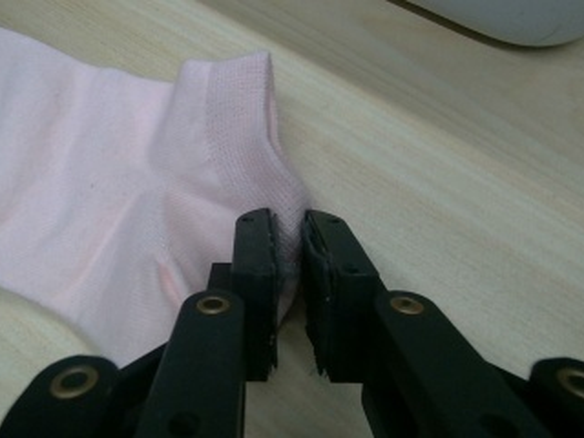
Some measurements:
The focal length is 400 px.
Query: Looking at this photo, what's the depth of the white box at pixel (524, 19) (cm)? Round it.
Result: 14 centimeters
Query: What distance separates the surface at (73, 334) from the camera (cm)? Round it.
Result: 9 centimeters
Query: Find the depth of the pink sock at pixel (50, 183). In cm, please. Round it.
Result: 11 centimeters
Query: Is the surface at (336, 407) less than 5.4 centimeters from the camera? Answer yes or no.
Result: No
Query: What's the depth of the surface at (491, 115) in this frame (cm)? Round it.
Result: 14 centimeters
